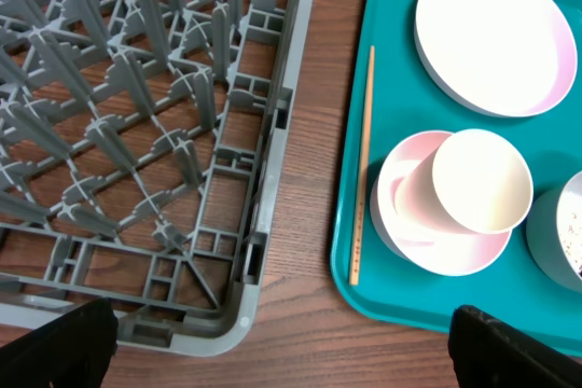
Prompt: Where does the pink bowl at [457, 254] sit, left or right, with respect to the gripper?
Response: Right

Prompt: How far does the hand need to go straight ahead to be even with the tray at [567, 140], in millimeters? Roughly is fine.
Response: 292 mm

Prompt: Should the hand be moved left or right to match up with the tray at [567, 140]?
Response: Right

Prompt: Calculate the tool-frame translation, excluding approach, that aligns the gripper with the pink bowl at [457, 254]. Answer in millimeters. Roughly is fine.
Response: Right 142 mm, down 98 mm

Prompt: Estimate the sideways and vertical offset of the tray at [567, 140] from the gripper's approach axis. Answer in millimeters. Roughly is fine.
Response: Right 306 mm, down 40 mm

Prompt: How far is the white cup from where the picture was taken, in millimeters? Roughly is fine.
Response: 239 mm

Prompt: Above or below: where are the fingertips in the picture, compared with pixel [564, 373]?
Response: Above

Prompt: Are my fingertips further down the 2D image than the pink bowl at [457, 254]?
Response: Yes

